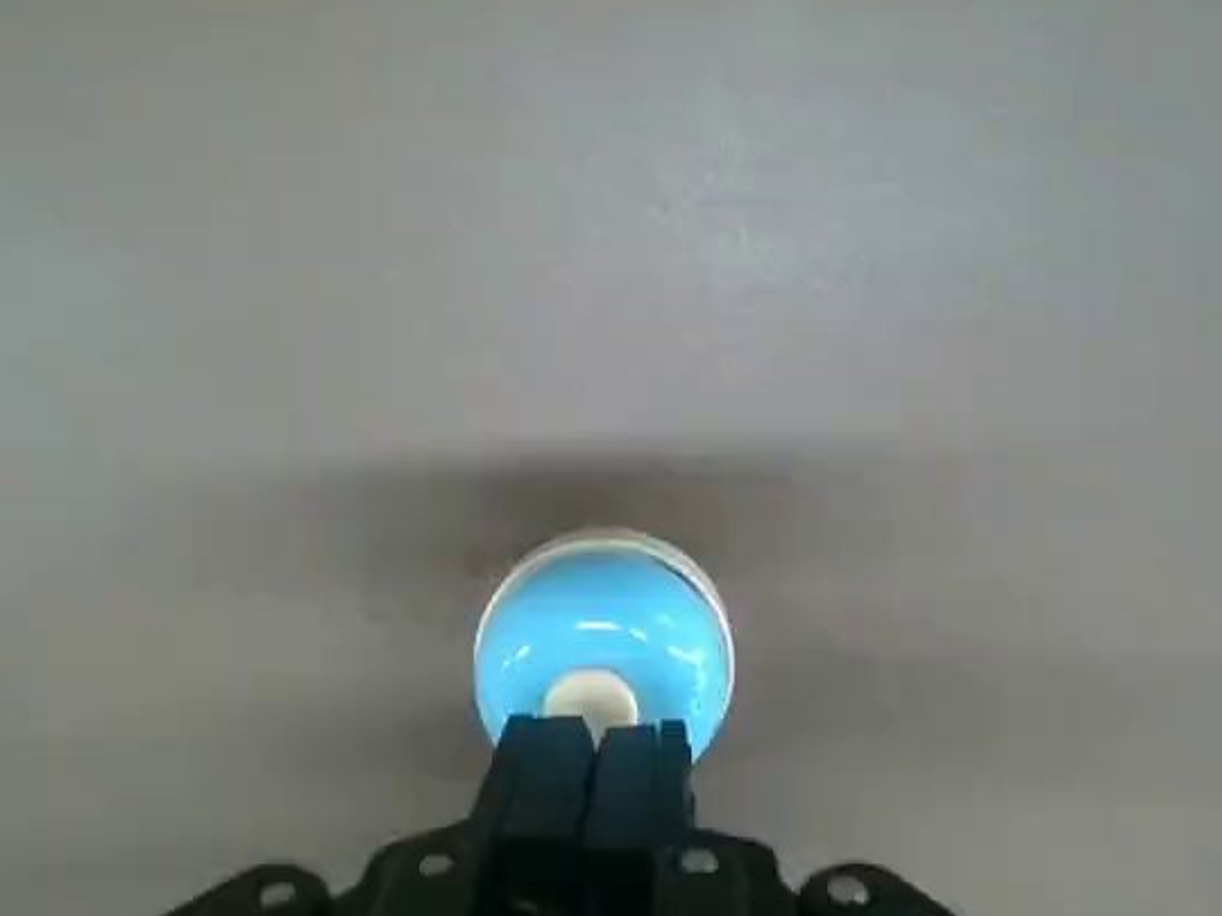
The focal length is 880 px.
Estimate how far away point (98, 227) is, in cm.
20.8
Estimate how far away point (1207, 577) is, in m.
0.216
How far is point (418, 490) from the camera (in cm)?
21.6
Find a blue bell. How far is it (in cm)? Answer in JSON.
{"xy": [601, 640], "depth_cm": 18.9}
